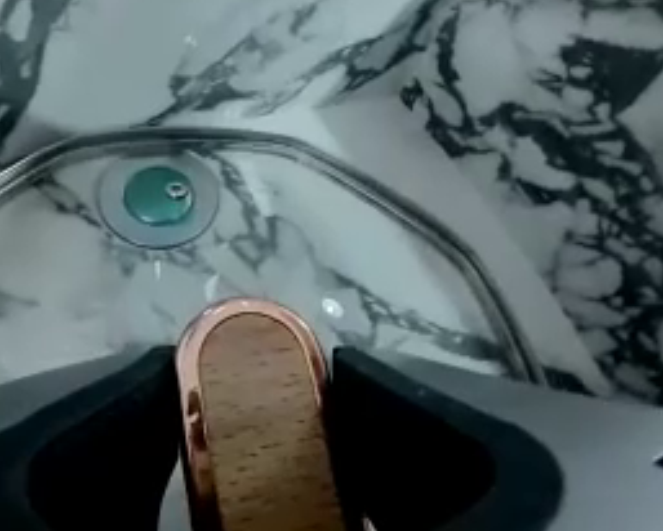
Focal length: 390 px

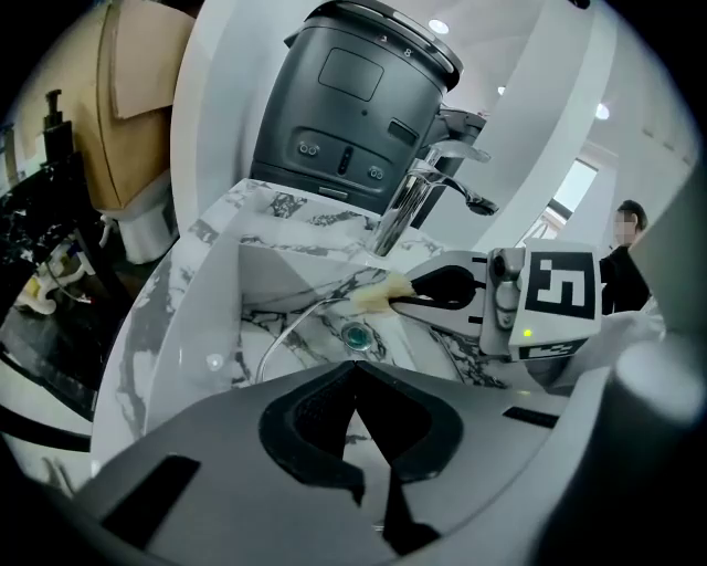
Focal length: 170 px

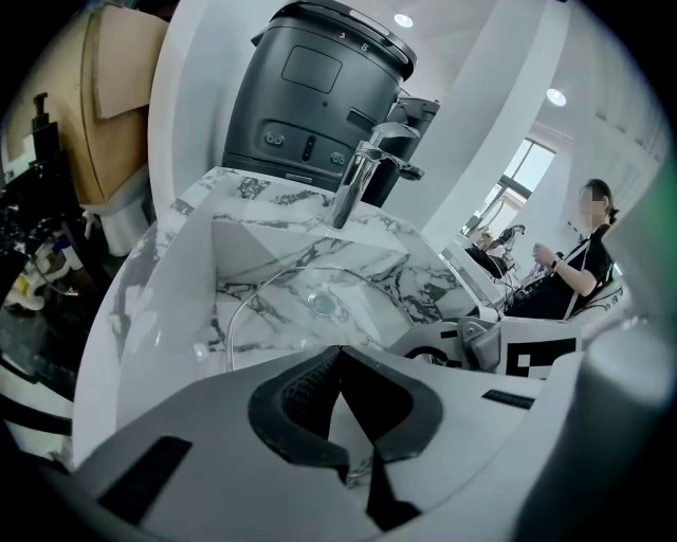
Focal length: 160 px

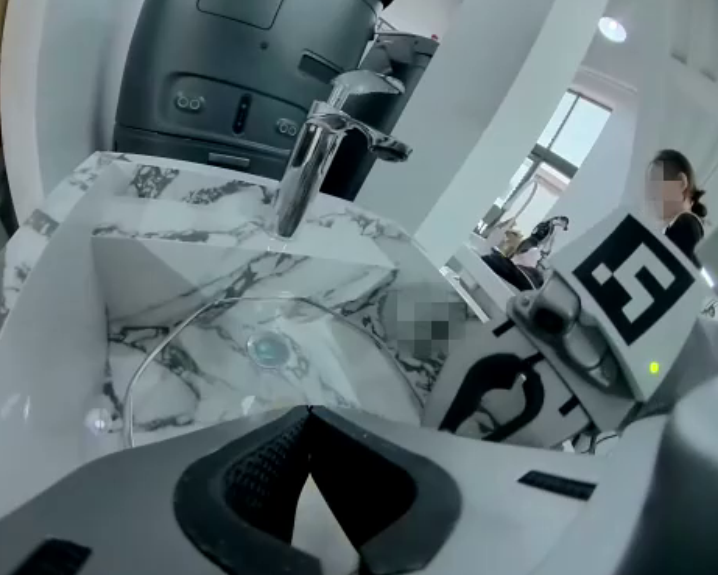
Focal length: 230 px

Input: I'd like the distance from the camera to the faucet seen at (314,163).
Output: The depth is 21.8 centimetres.
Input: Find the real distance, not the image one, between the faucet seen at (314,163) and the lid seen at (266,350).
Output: Around 23.6 centimetres.
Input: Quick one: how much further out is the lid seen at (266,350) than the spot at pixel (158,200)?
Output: I'd say 9.9 centimetres.
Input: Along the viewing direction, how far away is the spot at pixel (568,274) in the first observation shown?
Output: 22.9 centimetres, roughly.
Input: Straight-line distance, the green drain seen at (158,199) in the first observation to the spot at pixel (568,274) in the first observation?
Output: About 23.5 centimetres apart.
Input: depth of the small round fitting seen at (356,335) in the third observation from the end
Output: Maybe 29.9 centimetres.
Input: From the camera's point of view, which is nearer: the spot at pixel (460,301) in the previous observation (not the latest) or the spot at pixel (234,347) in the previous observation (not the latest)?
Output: The spot at pixel (234,347) in the previous observation (not the latest), it seems.
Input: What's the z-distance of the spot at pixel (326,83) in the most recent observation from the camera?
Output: Roughly 47.1 centimetres.
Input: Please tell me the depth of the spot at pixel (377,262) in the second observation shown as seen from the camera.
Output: It's about 25.1 centimetres away.
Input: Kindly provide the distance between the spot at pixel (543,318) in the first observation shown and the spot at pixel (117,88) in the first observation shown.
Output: I get 26.2 centimetres.
